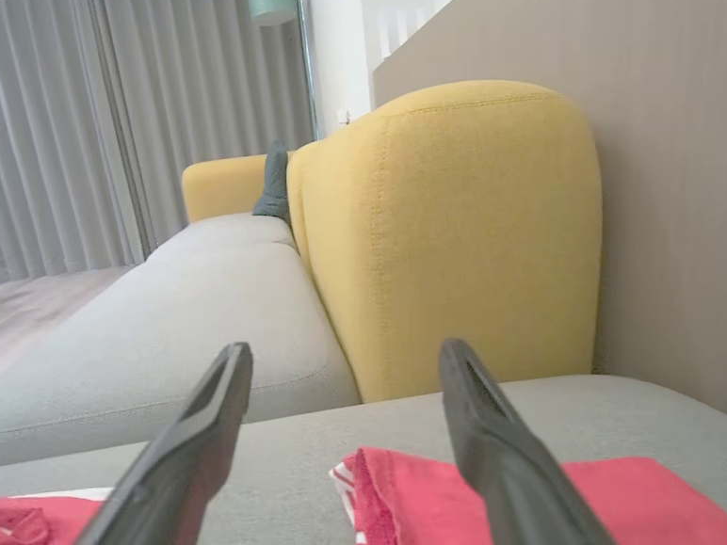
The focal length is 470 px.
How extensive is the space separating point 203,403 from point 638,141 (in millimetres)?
602

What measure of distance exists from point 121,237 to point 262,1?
1987 mm

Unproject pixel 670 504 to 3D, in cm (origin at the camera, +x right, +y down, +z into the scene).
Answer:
(17.5, 13.1, 25.5)

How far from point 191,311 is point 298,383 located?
0.331m

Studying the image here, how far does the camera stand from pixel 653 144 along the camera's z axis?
20.92 inches

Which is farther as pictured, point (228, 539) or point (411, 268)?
point (411, 268)

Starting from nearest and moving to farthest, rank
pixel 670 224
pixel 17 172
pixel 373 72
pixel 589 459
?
pixel 589 459 → pixel 670 224 → pixel 373 72 → pixel 17 172

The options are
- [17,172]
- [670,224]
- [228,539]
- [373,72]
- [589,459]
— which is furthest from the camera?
[17,172]

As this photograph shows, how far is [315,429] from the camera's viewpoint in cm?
41.3

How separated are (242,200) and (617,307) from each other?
2470 millimetres

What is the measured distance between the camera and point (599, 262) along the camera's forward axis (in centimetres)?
59.1

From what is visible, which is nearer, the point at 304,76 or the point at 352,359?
the point at 352,359

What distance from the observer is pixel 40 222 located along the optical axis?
3.436 m

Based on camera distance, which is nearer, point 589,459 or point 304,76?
point 589,459

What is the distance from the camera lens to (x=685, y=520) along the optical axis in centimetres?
24.0

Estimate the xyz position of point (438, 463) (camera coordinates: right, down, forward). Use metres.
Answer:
(0.045, 0.115, 0.271)

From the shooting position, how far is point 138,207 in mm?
3589

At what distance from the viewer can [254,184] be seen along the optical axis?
9.058 ft

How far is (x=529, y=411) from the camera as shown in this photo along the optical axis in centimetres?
41.7

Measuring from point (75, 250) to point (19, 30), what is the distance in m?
1.566

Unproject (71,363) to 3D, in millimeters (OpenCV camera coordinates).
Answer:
(-441, 137, 664)

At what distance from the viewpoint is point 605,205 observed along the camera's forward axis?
0.613 meters

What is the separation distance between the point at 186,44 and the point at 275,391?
358.3cm
